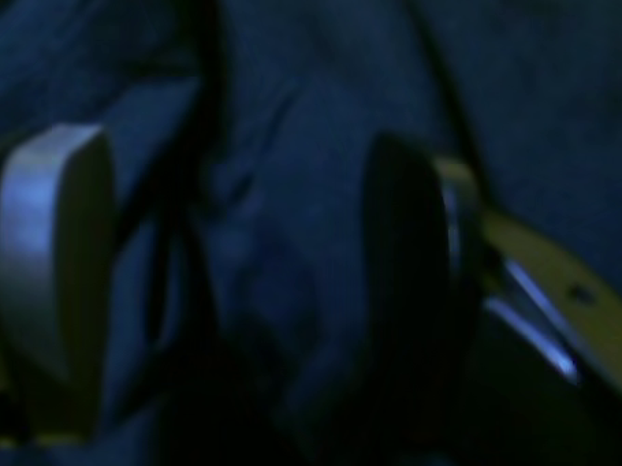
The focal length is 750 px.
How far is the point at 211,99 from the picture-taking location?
5.76 inches

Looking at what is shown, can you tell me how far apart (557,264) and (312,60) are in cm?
6.7

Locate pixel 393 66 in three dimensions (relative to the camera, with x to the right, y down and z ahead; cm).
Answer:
(1.4, -2.9, 13.1)

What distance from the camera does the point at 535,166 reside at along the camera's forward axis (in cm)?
12.5

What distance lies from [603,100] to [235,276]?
0.227 feet

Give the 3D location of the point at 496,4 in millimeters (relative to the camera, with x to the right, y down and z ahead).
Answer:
(30, -38, 128)

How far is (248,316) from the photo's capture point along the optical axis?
141 mm

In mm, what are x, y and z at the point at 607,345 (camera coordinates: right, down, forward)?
(28, 11, 75)

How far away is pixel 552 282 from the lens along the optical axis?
0.278ft

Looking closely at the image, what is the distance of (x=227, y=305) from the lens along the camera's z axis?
14.2 cm

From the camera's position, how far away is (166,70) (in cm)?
14.9

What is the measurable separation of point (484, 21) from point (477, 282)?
0.06 meters

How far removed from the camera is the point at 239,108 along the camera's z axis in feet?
0.47

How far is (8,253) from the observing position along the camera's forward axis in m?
0.08

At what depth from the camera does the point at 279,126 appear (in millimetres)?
141
